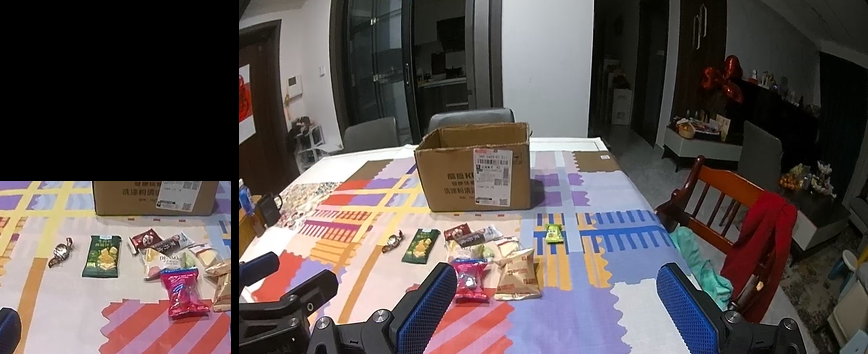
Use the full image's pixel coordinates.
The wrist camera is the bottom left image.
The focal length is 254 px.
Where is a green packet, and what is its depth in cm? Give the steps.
Location: (102, 256)
Edges: (87, 255), (118, 258)
Span in the image = √((118 - 87)² + (258 - 255)²) = 31 px
Actual span ≈ 5.1 cm
Distance from the camera = focal length · actual span / span in the image = 254 · 5.1 / 31 = 41.8 cm
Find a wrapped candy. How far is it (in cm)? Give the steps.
Location: (61, 251)
Edges: (48, 266), (73, 241)
Span in the image = √((73 - 48)² + (266 - 241)²) = 35 px
Actual span ≈ 5.8 cm
Distance from the camera = focal length · actual span / span in the image = 254 · 5.8 / 35 = 42.1 cm
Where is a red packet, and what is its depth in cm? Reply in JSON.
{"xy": [184, 292], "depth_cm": 32.9}
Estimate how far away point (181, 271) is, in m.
0.362
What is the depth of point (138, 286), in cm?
36.9
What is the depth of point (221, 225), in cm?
48.4
